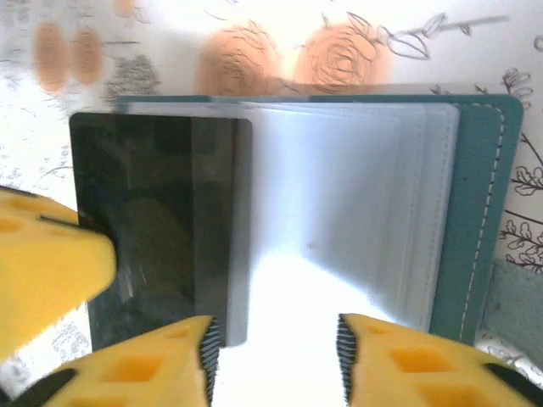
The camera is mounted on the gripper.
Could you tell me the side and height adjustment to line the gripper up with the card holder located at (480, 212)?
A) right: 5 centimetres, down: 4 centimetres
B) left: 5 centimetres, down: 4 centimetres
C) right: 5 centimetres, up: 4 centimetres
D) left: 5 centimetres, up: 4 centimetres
C) right: 5 centimetres, up: 4 centimetres
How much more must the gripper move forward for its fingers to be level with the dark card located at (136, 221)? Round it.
2 centimetres
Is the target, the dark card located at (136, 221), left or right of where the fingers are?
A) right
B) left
B) left
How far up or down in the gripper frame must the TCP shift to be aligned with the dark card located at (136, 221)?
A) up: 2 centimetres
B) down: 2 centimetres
A) up: 2 centimetres
